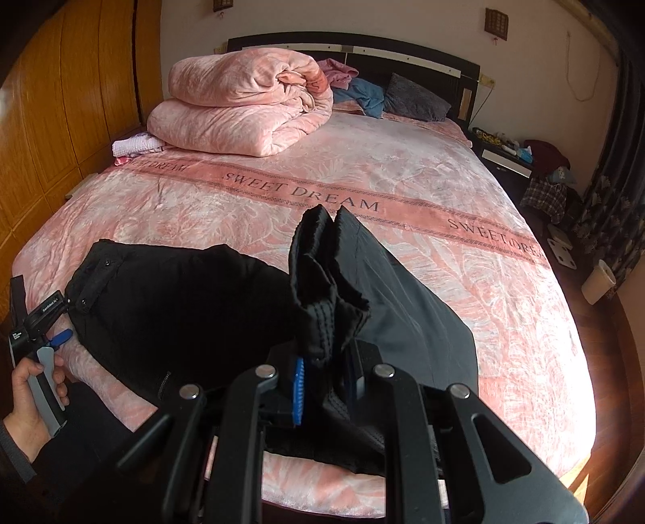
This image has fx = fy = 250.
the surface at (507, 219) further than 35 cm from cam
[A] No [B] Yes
B
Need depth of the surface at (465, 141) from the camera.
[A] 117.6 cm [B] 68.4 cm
A
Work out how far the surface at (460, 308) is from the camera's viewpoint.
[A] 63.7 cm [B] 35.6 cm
B
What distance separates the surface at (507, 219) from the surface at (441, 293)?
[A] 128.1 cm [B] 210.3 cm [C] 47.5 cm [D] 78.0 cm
C
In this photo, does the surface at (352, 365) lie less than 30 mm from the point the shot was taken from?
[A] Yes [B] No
B
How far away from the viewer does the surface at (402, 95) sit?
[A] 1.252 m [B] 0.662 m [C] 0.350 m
A
